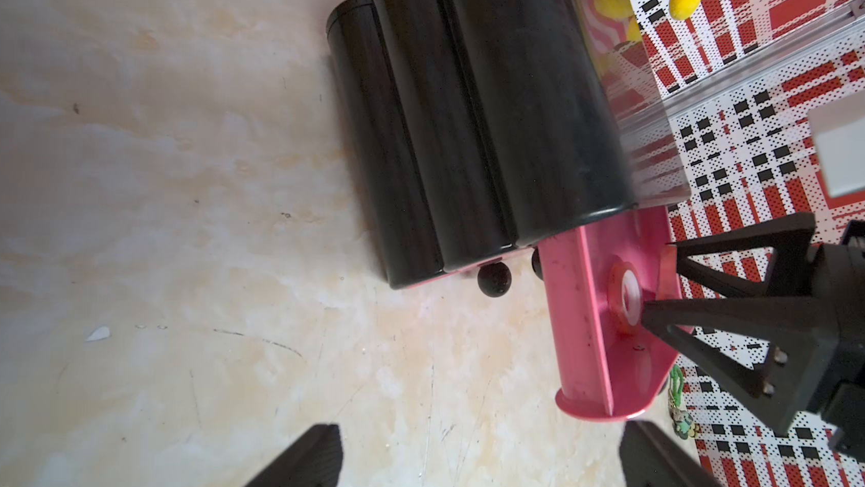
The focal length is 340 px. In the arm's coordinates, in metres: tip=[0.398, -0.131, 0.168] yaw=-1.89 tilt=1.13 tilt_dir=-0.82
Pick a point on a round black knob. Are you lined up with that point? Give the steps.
Round black knob: pixel (494, 277)
Where the gripper would land if lowered vertically: (284, 431)
Error right in the picture ≈ 0.134 m
Error up in the picture ≈ 0.111 m
Picture right, in the arm's axes = (cos(yaw), sin(yaw)) = (cos(-1.89), sin(-1.89)) = (-0.314, -0.949)
Picture up, in the arm's axes = (-sin(yaw), cos(yaw)) = (0.949, -0.314)
Move = error right · picture right + error up · picture up = 0.134 · (-0.314, -0.949) + 0.111 · (0.949, -0.314) = (0.063, -0.162) m
Target = tip + move = (0.398, -0.131) + (0.063, -0.162) = (0.461, -0.293) m
Distance to move = √(0.063² + (-0.162)²) = 0.174 m
Lined up (within 0.02 m)? 0.174 ≥ 0.02, so no
